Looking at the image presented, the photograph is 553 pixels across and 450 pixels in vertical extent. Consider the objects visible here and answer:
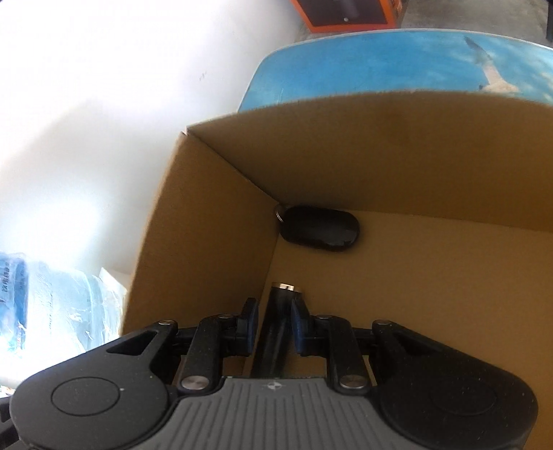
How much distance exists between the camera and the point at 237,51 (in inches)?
33.03

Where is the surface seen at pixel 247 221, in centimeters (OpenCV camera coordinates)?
(-1.7, -0.2, 15.7)

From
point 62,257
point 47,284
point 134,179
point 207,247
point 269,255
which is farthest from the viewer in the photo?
point 134,179

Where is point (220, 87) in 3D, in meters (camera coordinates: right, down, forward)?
(-0.190, -0.473, 0.833)

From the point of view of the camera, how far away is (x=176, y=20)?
24.37 inches

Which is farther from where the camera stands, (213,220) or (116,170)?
(116,170)

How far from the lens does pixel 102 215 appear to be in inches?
24.68

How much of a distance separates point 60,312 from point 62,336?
0.045 meters

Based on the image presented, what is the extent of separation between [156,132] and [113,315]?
0.515 meters

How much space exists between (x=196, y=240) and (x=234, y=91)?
0.902 meters

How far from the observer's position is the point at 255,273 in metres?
0.166

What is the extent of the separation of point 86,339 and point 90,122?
51.4 cm

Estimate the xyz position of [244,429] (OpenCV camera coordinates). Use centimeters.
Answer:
(-0.6, 3.8, 4.0)

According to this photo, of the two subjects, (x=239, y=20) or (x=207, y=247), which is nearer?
(x=207, y=247)

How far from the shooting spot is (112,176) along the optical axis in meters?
0.627

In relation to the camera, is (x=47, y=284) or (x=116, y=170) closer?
(x=47, y=284)

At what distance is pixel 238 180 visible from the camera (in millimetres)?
149

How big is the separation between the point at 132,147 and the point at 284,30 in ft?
2.735

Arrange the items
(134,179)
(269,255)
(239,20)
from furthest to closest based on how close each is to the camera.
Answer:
1. (239,20)
2. (134,179)
3. (269,255)

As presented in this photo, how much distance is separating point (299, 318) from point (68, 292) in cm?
52.8

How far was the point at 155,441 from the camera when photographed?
0.110 ft

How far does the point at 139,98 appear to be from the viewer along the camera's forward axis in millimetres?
627

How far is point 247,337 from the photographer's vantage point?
0.303 ft
